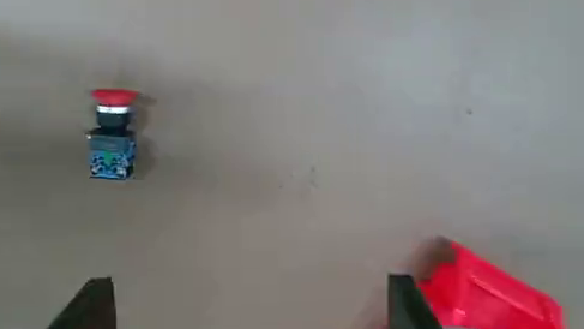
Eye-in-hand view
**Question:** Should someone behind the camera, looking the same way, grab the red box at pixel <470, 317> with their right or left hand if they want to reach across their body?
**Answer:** left

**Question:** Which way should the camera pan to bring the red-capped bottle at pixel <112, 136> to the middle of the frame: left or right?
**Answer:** left

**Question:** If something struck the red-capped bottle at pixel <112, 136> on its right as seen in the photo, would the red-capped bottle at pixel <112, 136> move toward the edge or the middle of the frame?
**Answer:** the edge

